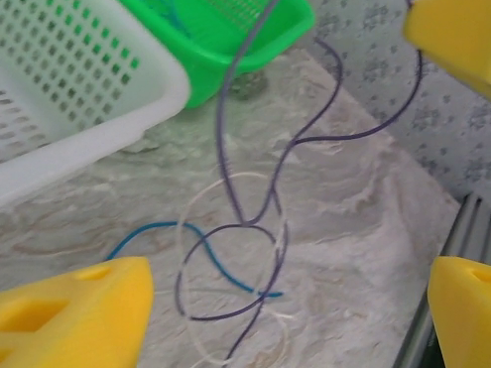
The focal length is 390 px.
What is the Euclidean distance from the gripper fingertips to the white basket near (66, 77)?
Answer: Around 261 mm
